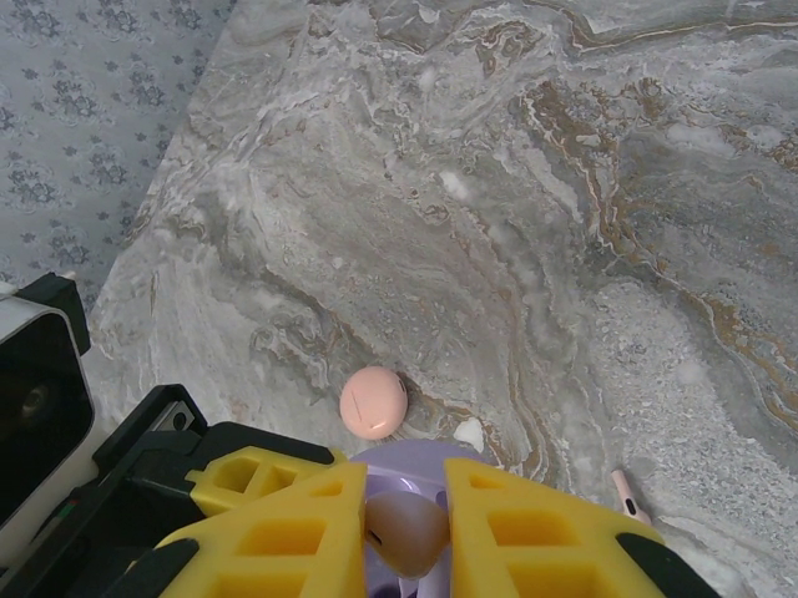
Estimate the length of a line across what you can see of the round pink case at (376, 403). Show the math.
True span ≈ 4.9 cm
Edge pixels: (339, 403), (408, 403)
Span in pixels = 408 − 339 = 69 px
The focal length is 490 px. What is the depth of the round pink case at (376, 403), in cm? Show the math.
Depth = focal length × true span / span in pixels = 490 × 4.9 / 69 = 34.8 cm
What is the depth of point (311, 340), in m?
0.396
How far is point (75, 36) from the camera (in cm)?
56.1
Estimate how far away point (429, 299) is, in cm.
34.8
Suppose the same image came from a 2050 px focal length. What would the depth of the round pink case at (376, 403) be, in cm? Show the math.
Depth = focal length × true span / span in pixels = 2050 × 4.9 / 69 = 145.6 cm
